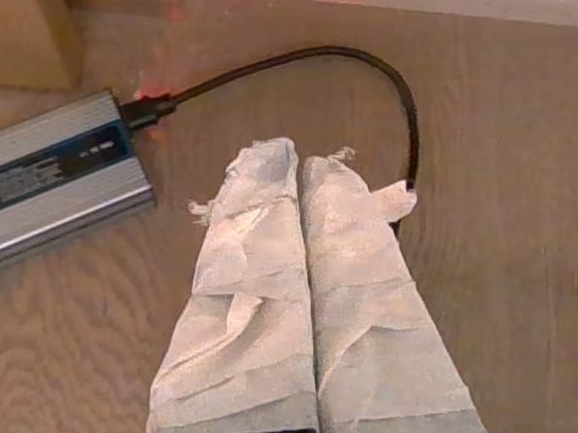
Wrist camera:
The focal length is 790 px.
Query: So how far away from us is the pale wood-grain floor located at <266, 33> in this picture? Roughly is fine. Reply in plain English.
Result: The pale wood-grain floor located at <266, 33> has a depth from the camera of 81 cm.
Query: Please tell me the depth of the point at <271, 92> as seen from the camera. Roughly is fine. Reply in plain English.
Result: From the viewpoint of this photo, the point at <271, 92> is 80 cm away.
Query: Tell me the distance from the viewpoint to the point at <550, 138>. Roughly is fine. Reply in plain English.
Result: In camera coordinates, the point at <550, 138> has a depth of 81 cm.
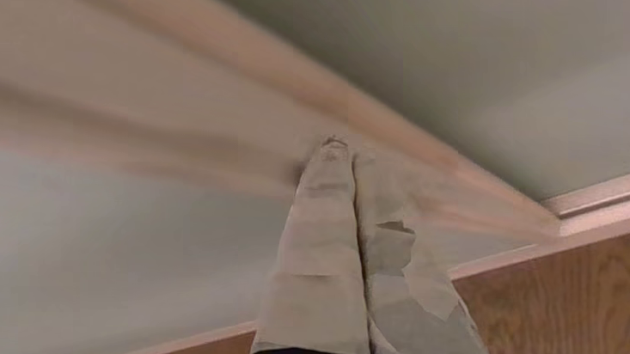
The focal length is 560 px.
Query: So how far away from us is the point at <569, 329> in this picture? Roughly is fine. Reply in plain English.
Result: The point at <569, 329> has a depth from the camera of 69 cm.
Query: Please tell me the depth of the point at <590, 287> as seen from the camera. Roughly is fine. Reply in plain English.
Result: From the viewpoint of this photo, the point at <590, 287> is 69 cm away.
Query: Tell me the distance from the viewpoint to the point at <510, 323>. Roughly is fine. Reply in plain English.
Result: In camera coordinates, the point at <510, 323> has a depth of 72 cm.
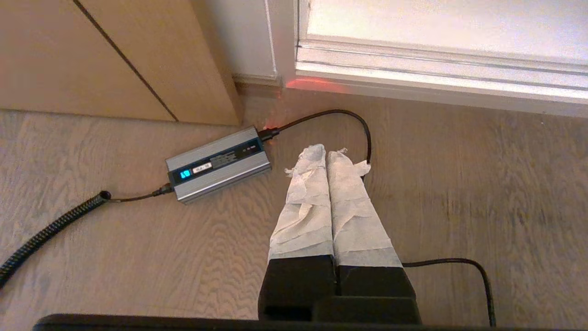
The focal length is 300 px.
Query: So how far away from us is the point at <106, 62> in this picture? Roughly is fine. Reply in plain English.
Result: The point at <106, 62> has a depth from the camera of 55 cm.
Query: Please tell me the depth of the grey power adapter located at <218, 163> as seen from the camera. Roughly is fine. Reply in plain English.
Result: From the viewpoint of this photo, the grey power adapter located at <218, 163> is 71 cm away.
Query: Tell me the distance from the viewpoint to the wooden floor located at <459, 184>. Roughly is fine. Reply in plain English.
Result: In camera coordinates, the wooden floor located at <459, 184> has a depth of 75 cm.
